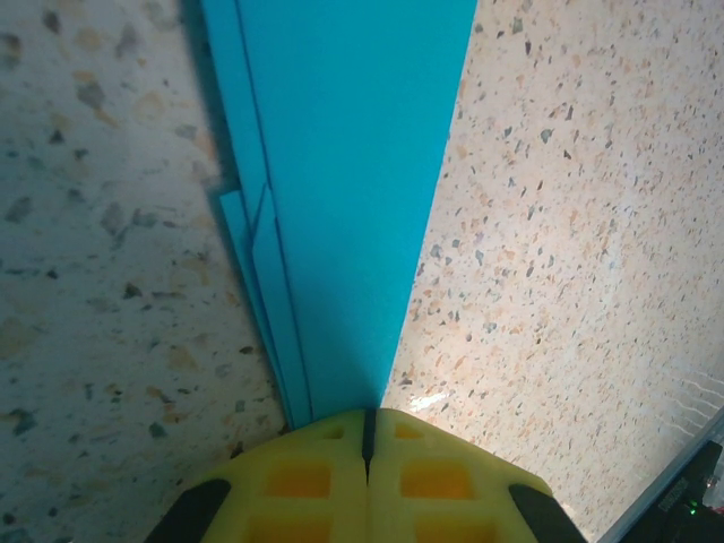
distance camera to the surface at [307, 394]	8 cm
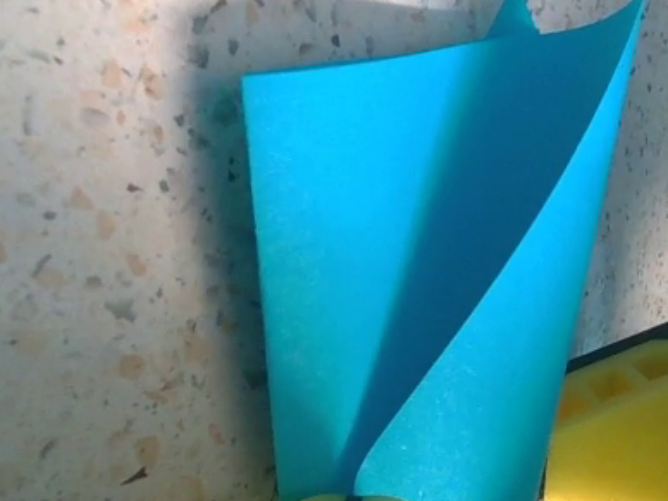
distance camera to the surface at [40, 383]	7 cm
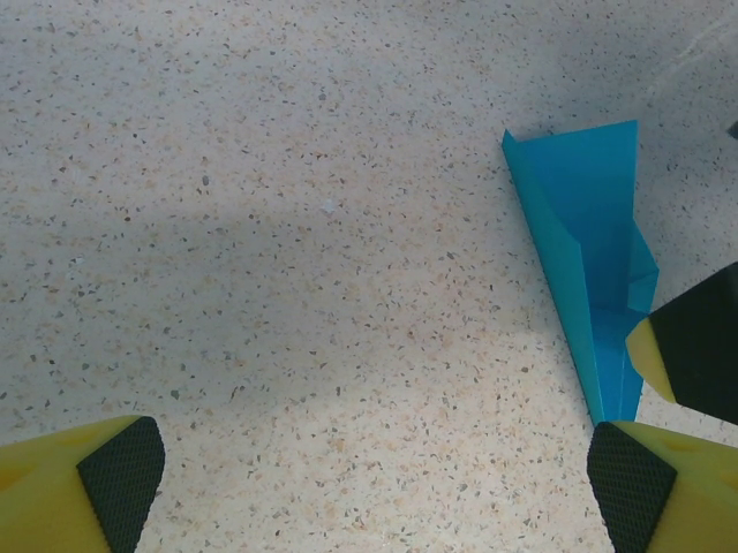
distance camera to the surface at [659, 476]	7 cm
